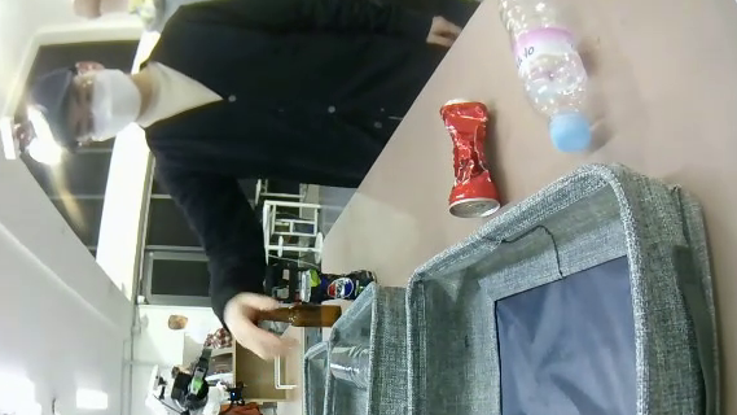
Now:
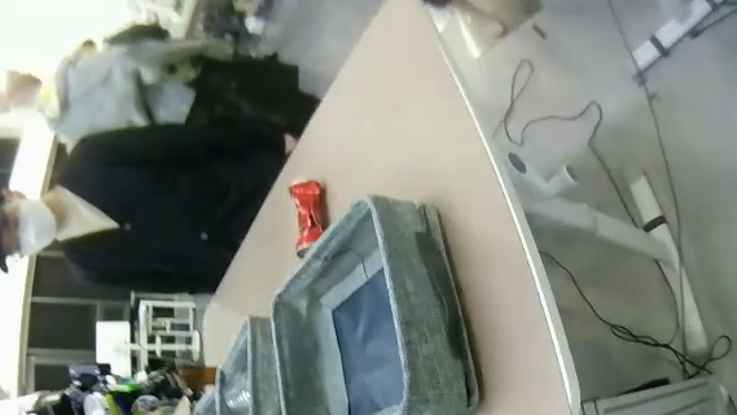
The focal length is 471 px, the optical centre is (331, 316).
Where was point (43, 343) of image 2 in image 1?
[163, 239]
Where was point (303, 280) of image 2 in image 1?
[461, 261]
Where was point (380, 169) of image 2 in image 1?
[592, 102]
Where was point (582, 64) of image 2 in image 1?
out of view
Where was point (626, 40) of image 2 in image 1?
out of view
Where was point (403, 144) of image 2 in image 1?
[636, 71]
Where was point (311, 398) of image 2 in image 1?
out of view
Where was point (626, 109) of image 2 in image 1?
out of view
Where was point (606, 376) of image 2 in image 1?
out of view
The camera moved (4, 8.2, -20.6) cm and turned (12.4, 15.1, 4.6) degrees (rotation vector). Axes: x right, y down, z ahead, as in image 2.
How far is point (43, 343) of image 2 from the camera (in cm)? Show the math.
Same point in image 1: (163, 239)
Lens distortion: too large to triangulate
Depth ≈ 496.6 cm
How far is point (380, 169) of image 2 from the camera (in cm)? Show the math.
Same point in image 1: (592, 102)
Lens distortion: too large to triangulate
Depth ≈ 57.7 cm
